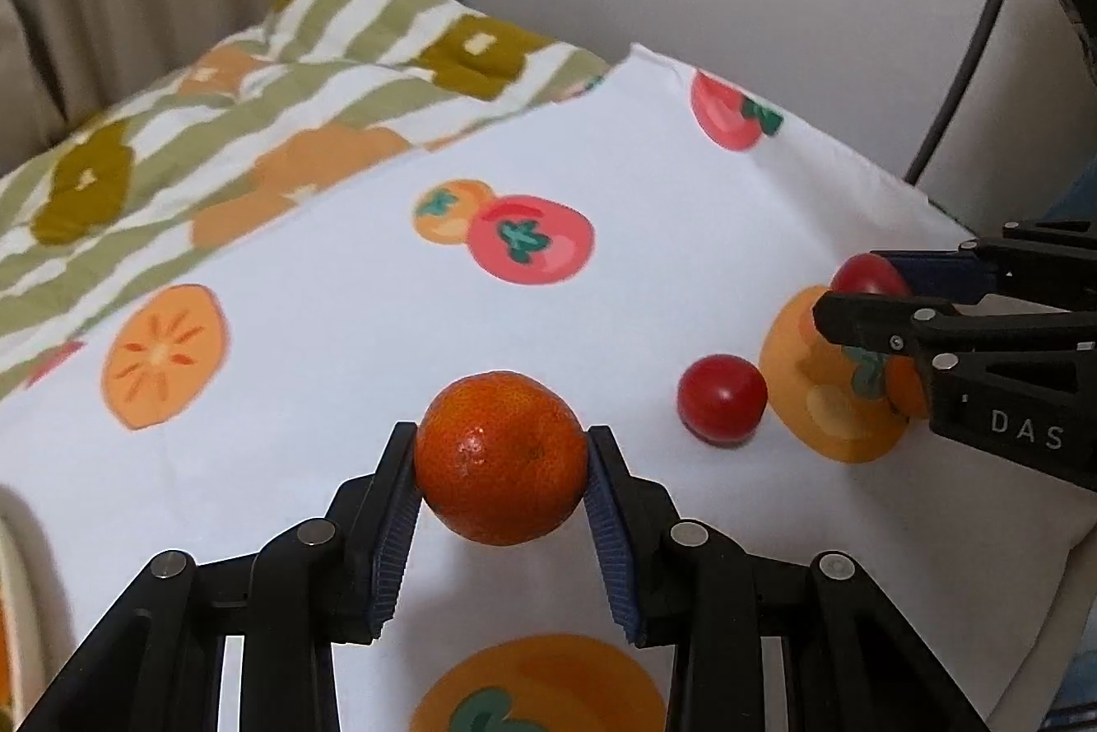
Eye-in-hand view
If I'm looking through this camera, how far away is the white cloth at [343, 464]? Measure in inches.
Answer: 7.0
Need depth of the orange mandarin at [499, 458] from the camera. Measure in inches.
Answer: 3.7
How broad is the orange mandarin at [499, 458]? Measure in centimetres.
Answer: 3.6
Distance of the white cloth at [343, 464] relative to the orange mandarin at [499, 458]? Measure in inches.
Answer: 4.2
